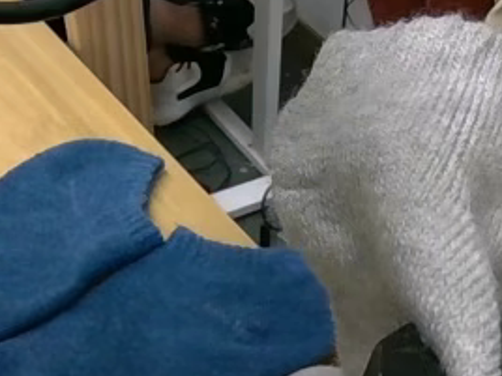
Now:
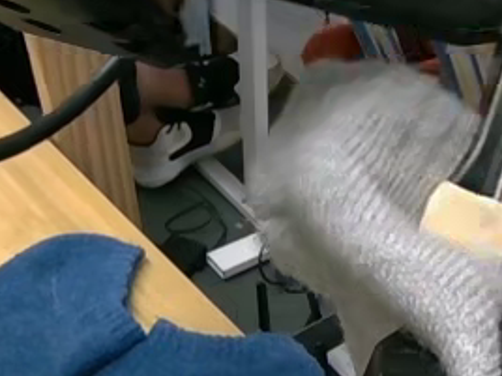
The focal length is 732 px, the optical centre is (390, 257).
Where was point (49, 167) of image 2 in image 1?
[70, 76]
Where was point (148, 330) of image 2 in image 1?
[167, 236]
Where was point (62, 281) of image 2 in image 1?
[81, 184]
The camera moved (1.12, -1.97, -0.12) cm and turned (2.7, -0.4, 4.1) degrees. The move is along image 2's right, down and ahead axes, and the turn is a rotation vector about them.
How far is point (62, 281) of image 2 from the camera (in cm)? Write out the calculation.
Match in image 1: (81, 184)
Lens distortion: small
With the camera's turn undone = (81, 184) rotated by (-2.7, 0.4, -4.1) degrees = (85, 241)
Parallax in y = 241 − 281 = -40 px
Pixels from centre = 241 − 257 = -16 px
Depth = (focal length × move down − pixels from centre × move ahead) ÷ parallax = (732 × (-1.97) − (-16) × (-0.12)) ÷ (-40) = (-1442.04 − 1.92) ÷ (-40) = -1443.96 ÷ (-40) = 36.1 cm
